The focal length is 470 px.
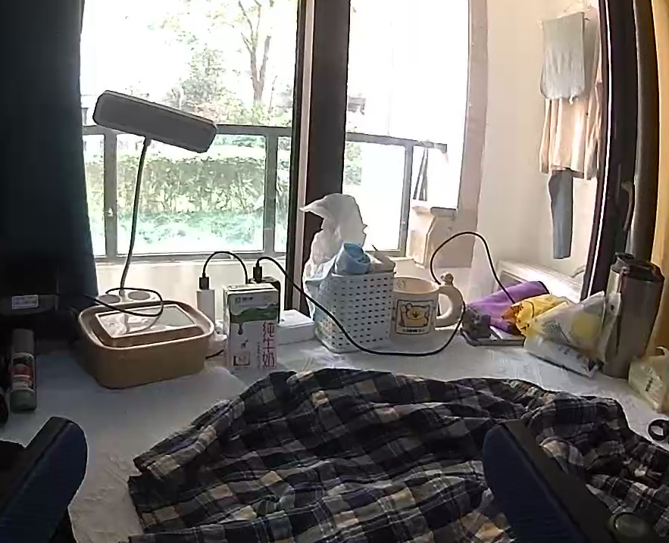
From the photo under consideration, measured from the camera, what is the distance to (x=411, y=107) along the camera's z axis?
2358 millimetres

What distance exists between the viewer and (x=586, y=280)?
1151mm

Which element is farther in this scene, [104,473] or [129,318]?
[129,318]

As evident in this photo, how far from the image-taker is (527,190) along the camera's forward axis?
2276mm

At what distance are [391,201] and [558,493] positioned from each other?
8.163ft

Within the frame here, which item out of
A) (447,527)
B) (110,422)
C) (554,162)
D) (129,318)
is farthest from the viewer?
(554,162)

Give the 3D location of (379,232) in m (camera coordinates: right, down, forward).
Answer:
(0.250, -0.216, 2.549)

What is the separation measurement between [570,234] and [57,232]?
83.06 inches

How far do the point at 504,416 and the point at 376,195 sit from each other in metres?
2.125

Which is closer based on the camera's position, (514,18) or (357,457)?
(357,457)

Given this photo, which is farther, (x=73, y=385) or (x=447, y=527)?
(x=73, y=385)

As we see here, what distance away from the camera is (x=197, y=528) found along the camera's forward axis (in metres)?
0.268

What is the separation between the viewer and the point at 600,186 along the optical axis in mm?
1079

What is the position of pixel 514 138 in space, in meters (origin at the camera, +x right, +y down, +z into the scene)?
(0.953, -0.699, 2.259)

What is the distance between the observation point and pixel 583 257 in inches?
77.94

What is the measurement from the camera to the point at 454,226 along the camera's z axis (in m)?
2.457

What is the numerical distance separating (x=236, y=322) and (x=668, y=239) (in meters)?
0.864

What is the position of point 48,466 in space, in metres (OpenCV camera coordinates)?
(-0.060, 0.041, 0.079)

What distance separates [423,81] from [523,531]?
2519mm

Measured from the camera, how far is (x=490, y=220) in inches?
97.25

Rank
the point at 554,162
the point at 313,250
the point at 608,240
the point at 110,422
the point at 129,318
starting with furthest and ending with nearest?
1. the point at 554,162
2. the point at 608,240
3. the point at 313,250
4. the point at 129,318
5. the point at 110,422

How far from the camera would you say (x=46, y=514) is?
0.074 m

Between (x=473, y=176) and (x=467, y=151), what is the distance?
5.30 inches
